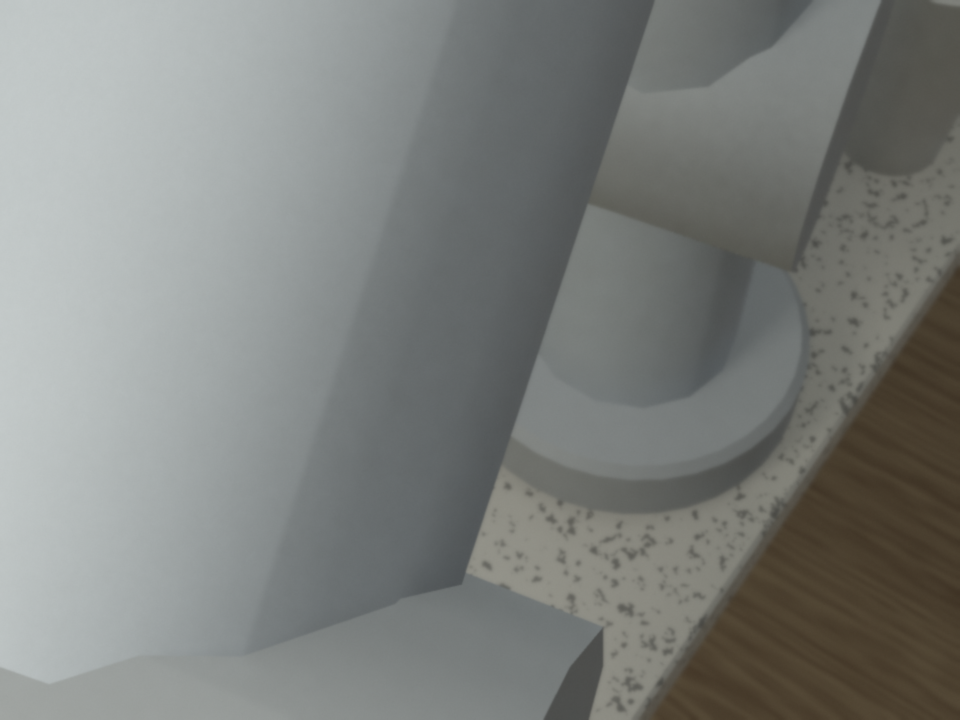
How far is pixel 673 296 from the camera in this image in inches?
22.09

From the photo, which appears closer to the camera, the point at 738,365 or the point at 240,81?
the point at 240,81

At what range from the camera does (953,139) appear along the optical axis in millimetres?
747

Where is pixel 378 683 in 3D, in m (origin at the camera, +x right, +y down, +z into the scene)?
(-0.011, 0.036, 0.176)

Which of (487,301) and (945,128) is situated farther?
(945,128)

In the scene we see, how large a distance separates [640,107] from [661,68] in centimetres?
1.6

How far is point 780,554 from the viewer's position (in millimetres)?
1624

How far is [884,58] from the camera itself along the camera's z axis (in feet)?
2.210

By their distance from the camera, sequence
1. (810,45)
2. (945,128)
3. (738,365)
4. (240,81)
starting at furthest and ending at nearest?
(945,128) > (738,365) > (810,45) > (240,81)

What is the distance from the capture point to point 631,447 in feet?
2.001

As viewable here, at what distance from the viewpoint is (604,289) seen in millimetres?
564

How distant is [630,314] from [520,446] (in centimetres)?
7.8

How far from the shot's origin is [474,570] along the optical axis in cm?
61.9

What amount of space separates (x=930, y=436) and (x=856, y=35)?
4.306 feet

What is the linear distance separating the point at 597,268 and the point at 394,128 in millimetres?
387

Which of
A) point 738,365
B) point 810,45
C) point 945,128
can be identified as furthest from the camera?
point 945,128

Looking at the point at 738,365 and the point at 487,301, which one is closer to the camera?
the point at 487,301

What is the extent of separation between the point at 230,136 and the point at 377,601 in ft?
0.185

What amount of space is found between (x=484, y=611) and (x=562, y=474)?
16.56 inches

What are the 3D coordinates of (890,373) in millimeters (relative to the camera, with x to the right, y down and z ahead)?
(448, 15, 1749)

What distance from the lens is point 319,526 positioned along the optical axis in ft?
0.585

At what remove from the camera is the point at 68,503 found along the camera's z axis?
0.171m

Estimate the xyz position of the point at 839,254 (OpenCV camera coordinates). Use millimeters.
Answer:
(159, -47, 708)
